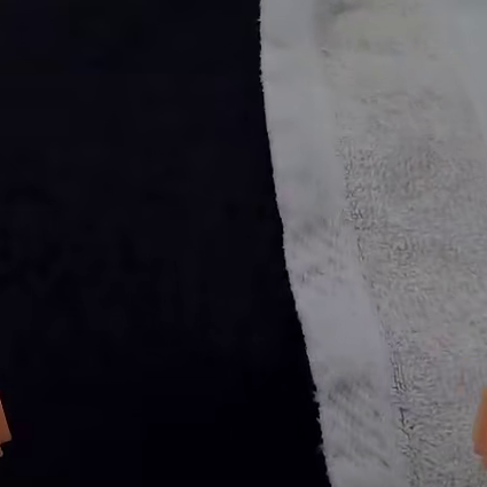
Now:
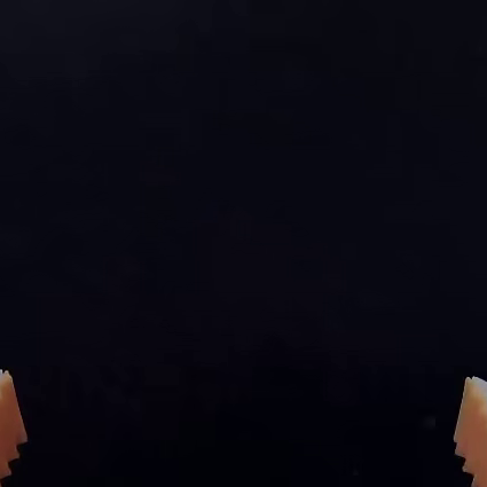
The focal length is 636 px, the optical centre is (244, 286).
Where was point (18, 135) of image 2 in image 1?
out of view
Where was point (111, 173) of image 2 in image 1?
[94, 136]
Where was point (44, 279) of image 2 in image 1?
out of view
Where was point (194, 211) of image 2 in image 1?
[230, 223]
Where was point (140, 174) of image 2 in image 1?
[142, 142]
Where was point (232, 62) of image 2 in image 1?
out of view
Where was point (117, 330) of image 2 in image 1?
[86, 449]
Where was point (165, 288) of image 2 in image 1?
[171, 375]
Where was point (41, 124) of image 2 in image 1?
out of view
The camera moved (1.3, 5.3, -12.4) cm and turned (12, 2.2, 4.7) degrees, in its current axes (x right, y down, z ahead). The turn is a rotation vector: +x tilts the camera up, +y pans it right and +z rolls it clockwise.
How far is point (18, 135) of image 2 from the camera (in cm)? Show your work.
Match in image 1: out of view, so can't triangulate
Depth by eye ≈ 31.9 cm
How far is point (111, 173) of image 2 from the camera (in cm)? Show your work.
Match in image 1: (94, 136)
Lens distortion: too large to triangulate
Depth by eye ≈ 30.1 cm
